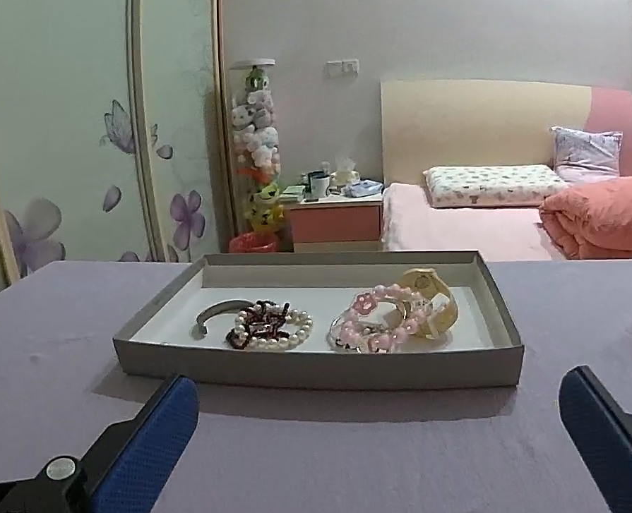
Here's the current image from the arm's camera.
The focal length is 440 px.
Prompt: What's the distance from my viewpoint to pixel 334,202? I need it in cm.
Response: 208.3 cm

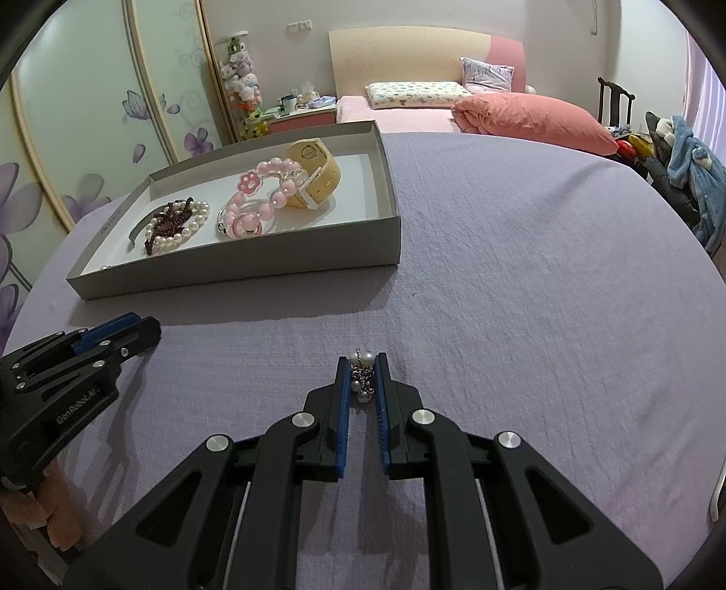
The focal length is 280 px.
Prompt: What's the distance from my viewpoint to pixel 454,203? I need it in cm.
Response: 21.0 cm

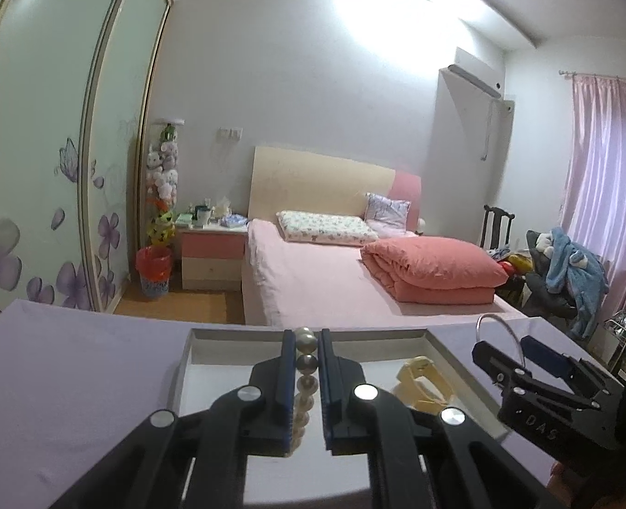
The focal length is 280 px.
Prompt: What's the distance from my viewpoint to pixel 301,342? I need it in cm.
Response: 12.4 cm

